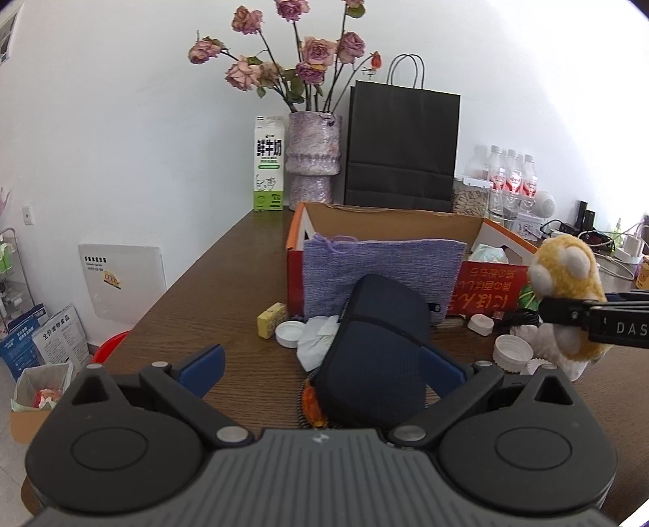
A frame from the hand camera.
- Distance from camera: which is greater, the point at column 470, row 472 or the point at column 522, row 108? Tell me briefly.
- The point at column 522, row 108, I'd say.
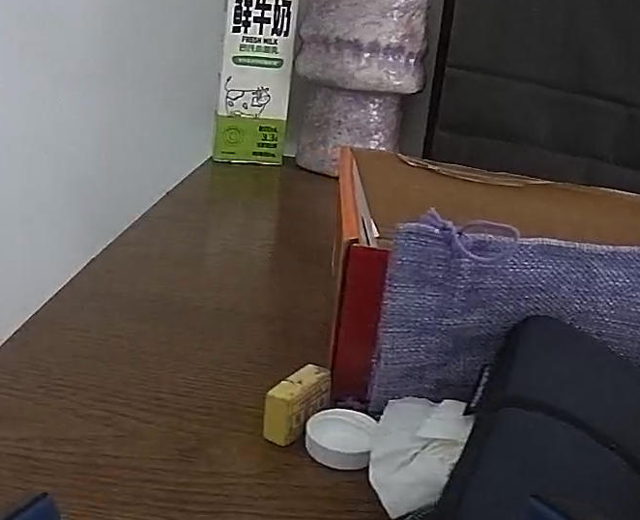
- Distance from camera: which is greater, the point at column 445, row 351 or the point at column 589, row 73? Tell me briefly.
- The point at column 589, row 73, I'd say.
